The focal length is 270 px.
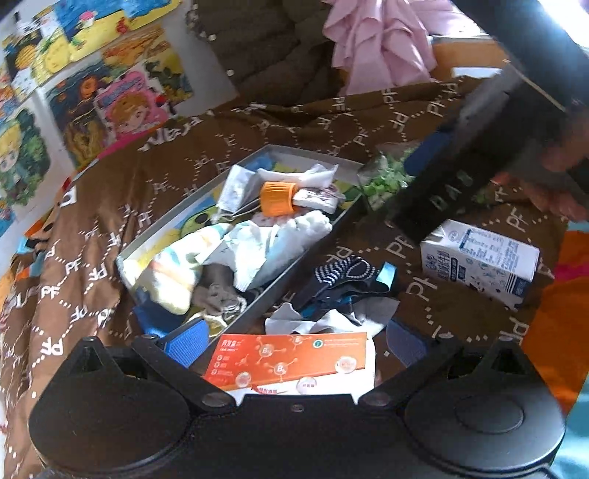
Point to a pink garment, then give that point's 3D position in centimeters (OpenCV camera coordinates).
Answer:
(383,44), at (16.9, -41.3, 40.9)

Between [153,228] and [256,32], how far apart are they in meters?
0.624

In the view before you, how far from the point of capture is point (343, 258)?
314 mm

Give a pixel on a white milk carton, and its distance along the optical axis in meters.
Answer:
(479, 260), 0.198 meters

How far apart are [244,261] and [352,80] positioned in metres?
0.454

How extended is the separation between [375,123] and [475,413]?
48.3 cm

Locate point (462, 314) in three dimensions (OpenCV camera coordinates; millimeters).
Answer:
(149, 55, 214)

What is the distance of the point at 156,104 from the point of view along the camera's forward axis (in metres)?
0.819

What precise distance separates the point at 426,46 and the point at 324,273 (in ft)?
1.602

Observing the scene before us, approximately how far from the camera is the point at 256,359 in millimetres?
200

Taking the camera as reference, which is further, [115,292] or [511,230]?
[115,292]

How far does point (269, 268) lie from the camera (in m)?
0.296

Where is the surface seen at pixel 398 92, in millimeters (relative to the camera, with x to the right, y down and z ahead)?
(173, -277, 391)

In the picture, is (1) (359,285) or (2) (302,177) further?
(2) (302,177)

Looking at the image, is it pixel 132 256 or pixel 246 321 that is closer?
pixel 246 321

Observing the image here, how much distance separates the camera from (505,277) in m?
0.183

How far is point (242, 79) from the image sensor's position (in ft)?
2.309

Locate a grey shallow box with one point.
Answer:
(337, 225)

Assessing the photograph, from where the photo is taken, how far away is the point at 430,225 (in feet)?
0.428

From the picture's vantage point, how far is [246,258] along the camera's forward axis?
0.898 ft
